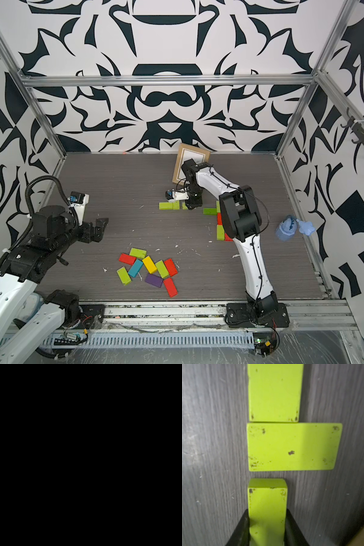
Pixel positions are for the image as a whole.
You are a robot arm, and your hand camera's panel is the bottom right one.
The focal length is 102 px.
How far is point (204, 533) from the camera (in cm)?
9.9
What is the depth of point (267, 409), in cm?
6.0
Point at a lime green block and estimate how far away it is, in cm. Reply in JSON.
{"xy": [268, 502], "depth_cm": 7.5}
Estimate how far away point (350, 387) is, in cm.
7.0
